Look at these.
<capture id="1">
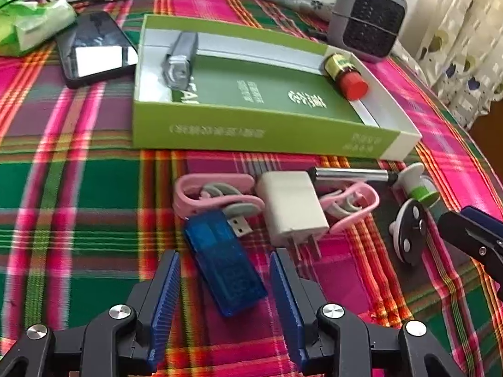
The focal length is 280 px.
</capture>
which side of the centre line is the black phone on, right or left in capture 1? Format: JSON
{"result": "left"}
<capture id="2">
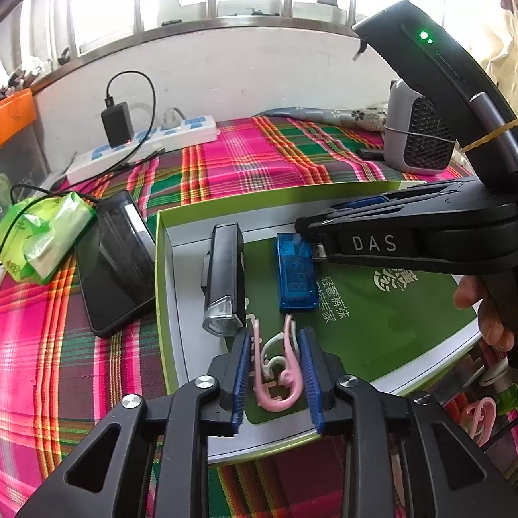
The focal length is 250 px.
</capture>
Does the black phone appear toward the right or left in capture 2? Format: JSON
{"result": "left"}
